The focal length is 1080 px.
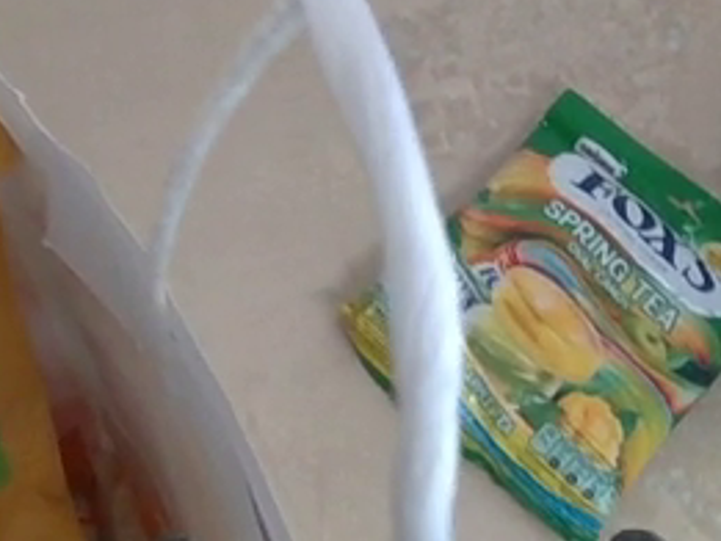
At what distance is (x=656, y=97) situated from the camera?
20.49 inches

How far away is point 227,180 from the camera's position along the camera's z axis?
46.4cm

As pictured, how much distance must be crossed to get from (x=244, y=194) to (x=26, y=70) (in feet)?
0.367

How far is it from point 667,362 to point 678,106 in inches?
5.95

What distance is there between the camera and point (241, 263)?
0.448 metres

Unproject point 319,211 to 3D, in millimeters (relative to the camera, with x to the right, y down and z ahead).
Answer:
(-18, -26, 464)

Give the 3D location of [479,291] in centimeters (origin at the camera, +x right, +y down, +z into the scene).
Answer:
(4.7, 0.8, 42.8)

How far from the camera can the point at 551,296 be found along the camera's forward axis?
42.8 centimetres

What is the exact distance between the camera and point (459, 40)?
51.6 cm

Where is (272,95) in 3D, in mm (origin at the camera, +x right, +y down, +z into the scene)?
(-40, -80, 486)

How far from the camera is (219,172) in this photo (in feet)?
1.525

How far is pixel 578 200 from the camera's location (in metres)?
0.458

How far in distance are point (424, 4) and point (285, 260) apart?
15.7 cm

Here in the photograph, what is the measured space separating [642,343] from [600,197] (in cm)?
6.9

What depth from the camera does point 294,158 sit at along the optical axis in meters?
0.473

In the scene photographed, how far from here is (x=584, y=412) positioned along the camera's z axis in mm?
410
